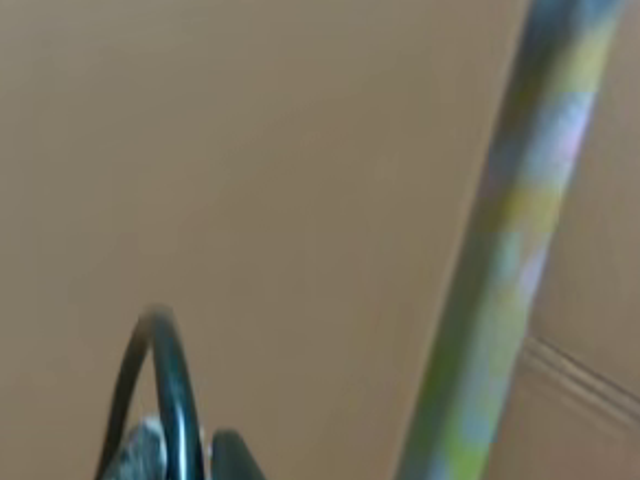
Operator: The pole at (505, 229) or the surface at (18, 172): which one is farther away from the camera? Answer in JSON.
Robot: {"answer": "pole at (505, 229)"}
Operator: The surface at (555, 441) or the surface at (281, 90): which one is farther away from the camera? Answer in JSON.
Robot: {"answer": "surface at (555, 441)"}
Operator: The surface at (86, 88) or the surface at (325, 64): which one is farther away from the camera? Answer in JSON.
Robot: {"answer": "surface at (325, 64)"}
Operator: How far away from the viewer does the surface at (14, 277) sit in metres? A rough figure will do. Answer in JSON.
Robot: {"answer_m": 0.30}
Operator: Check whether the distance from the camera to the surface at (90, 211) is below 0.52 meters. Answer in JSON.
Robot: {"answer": true}
